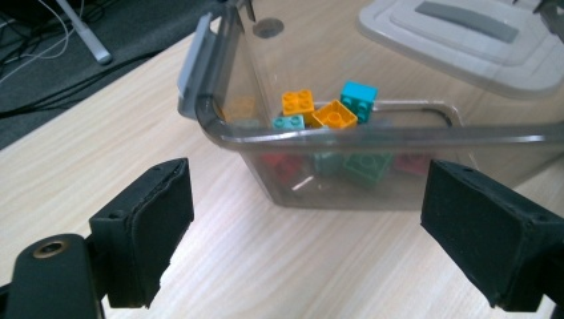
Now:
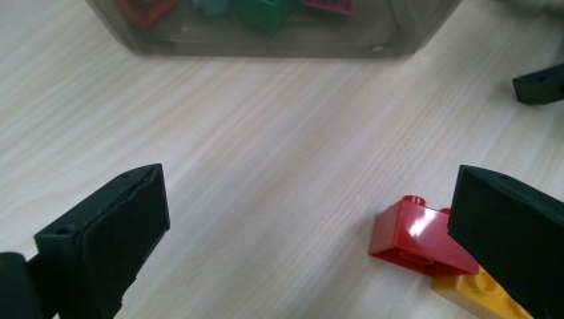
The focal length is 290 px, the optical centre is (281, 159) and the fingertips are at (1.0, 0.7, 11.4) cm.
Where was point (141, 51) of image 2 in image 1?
[280, 202]
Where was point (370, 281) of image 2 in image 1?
out of view
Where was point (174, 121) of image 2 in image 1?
[310, 259]
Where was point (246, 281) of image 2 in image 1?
out of view
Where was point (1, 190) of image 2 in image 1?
[208, 307]
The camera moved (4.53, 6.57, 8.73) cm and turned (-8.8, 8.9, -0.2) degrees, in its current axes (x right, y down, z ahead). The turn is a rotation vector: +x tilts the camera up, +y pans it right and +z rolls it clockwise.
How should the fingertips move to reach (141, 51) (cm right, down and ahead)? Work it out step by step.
Same point in image 1: (280, 202)
Lens distortion: small
With the camera's turn undone = (280, 202) rotated by (8.8, -8.9, 0.2) degrees = (235, 157)
Parallax in y = 157 - 51 = 106 px
Pixels from centre = 157 - 159 = -2 px
Depth = (focal length * move down - pixels from centre * move ahead) / parallax = (290 * 6.57 - (-2) * 8.73) / 106 = (1905.3 - (-17.46)) / 106 = 1922.76 / 106 = 18.1 cm
Right of the camera: about -8.9 cm
Down from the camera: about -6.9 cm
From the fingertips = (right, down, depth) - fingertips = (-8.9, -6.9, 18.1) - (1.0, 0.7, 11.4) = (-9.9, -7.6, 6.7) cm
If I closed now, would that point be between the fingertips? no
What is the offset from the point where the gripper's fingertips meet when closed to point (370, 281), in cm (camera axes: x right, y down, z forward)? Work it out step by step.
Same point in image 1: out of view, so can't triangulate
Depth by eye: about 13.1 cm
Right of the camera = (x - centre x) * depth / focal length = (370 - 281) * 13.1 / 290 = 4.0 cm
Down from the camera = (y - centre y) * depth / focal length = (281 - 159) * 13.1 / 290 = 5.5 cm
From the fingertips = (right, down, depth) - fingertips = (4.0, 5.5, 13.1) - (1.0, 0.7, 11.4) = (3.0, 4.8, 1.7) cm
If I closed now, would that point be between the fingertips? no
